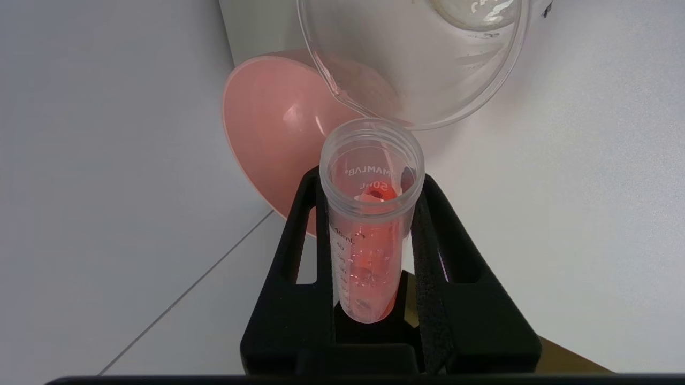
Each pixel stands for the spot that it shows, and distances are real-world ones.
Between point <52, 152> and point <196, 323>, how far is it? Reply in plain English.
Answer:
Straight line: 25.4 cm.
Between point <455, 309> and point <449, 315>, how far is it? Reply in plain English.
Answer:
Straight line: 0.2 cm.
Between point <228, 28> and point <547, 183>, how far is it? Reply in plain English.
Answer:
Straight line: 28.6 cm.
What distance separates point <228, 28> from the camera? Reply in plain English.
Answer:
It's about 30.5 cm away.
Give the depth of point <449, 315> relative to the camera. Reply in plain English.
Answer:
Point <449, 315> sits about 7.0 cm away.
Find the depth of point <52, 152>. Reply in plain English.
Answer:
Its depth is about 22.8 cm.
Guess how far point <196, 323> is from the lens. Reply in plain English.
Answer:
Close to 40.3 cm.
